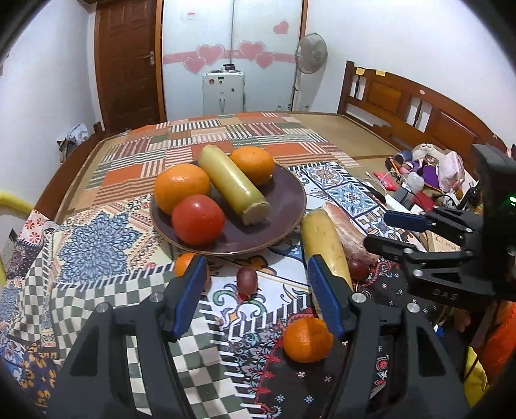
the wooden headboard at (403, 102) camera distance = 92.2 cm.
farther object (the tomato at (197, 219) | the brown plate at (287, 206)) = The brown plate.
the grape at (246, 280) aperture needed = 1.8 cm.
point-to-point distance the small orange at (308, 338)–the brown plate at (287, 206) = 15.9 cm.
